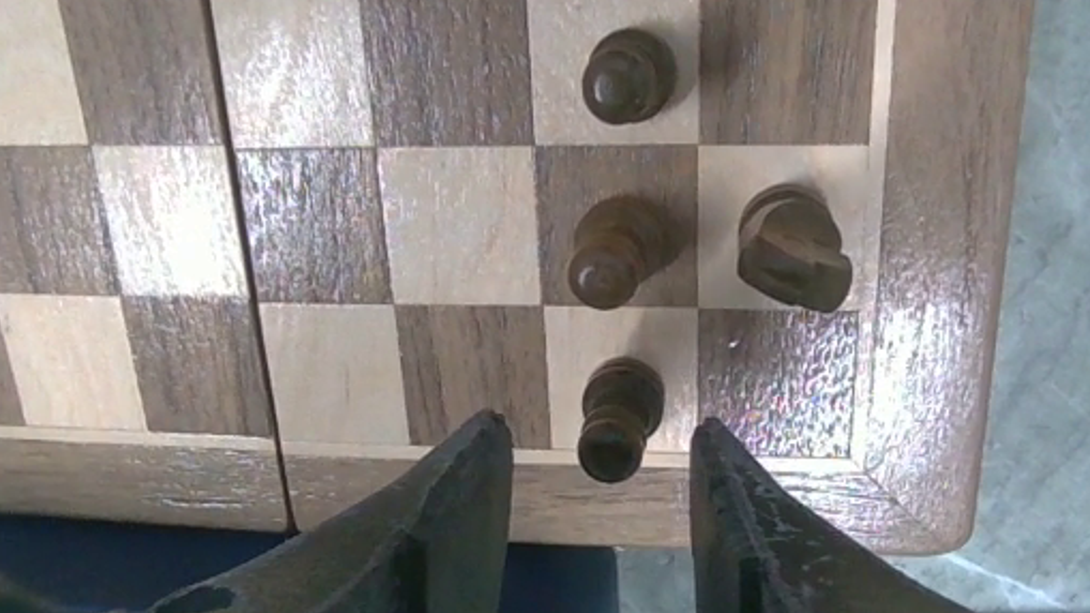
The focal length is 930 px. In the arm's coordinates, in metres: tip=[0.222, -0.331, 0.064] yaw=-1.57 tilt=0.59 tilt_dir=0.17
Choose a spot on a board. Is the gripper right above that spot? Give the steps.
Board: at (176, 159)
Where the gripper would land: (622, 365)
Offset right in the picture ≈ -0.087 m
Offset up in the picture ≈ 0.036 m
Picture right, in the arm's axes = (cos(yaw), sin(yaw)) = (cos(-1.57), sin(-1.57)) = (0.001, -1.000)
Picture up, in the arm's axes = (-sin(yaw), cos(yaw)) = (1.000, 0.001)
Move = offset right × picture right + offset up × picture up = -0.087 × (0.001, -1.000) + 0.036 × (1.000, 0.001) = (0.036, 0.087) m
New position = tip + move = (0.222, -0.331) + (0.036, 0.087) = (0.258, -0.244) m
Length of the move = √(0.036² + 0.087²) = 0.094 m
Lined up (within 0.02 m)? 0.094 ≥ 0.02, so no
